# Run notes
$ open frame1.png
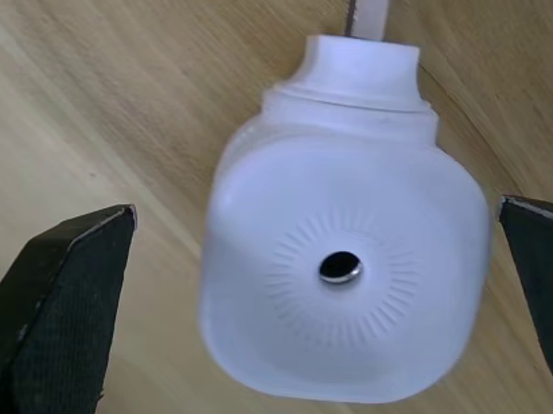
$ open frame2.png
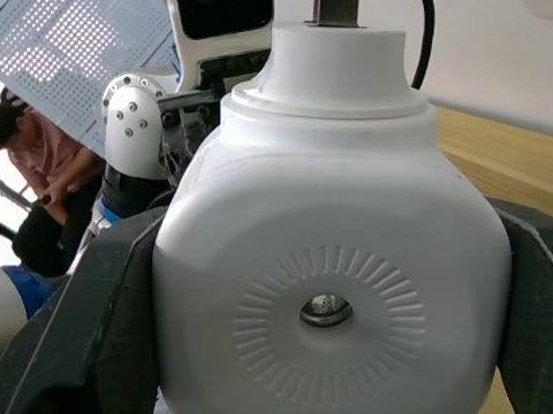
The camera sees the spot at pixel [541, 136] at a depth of 50 cm.
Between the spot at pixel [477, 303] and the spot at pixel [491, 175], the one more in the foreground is the spot at pixel [477, 303].
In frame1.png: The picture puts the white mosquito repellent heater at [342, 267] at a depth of 9 cm.
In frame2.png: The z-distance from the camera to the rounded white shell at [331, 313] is 9 cm.
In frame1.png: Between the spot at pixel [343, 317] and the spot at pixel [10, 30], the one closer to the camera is the spot at pixel [343, 317].
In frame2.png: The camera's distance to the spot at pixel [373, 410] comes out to 9 cm.
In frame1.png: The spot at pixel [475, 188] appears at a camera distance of 9 cm.
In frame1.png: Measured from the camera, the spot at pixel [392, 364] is 9 cm away.
